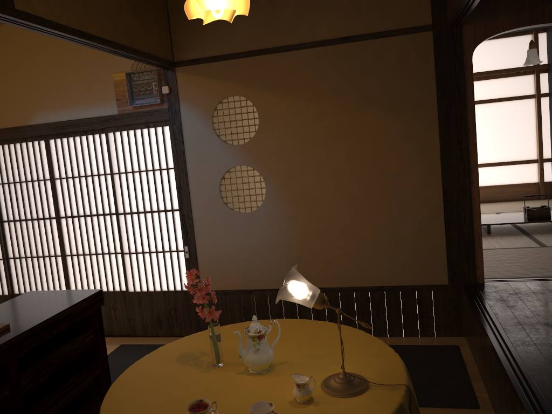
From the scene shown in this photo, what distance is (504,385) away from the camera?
2.50 metres

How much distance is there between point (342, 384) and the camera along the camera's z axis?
1.91m

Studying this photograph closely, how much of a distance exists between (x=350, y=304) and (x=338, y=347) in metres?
1.80

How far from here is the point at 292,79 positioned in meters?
3.95

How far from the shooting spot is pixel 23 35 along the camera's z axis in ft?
14.6

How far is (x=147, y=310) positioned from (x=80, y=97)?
2.08 metres

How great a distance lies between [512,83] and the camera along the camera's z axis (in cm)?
1130

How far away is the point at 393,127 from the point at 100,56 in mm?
2665

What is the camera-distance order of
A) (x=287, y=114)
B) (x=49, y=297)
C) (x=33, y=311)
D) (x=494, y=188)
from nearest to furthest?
(x=33, y=311), (x=49, y=297), (x=287, y=114), (x=494, y=188)

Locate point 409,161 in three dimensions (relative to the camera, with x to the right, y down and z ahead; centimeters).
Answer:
(107, -25, 382)

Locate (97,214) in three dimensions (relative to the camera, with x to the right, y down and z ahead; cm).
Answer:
(-171, 20, 456)

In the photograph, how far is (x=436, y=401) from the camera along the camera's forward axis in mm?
2993

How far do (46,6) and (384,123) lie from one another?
2491 mm

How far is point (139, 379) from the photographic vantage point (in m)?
2.18

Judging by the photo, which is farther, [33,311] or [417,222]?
[417,222]

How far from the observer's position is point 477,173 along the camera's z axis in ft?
12.2

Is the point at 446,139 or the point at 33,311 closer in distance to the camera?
the point at 33,311

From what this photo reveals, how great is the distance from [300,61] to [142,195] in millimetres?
1863

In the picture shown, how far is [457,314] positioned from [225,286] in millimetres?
1977

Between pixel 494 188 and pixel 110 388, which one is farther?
pixel 494 188

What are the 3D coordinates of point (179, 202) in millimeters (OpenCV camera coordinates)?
(-875, 89, 4321)

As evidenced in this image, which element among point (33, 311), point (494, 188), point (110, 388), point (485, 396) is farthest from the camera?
point (494, 188)

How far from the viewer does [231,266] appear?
4.27 meters
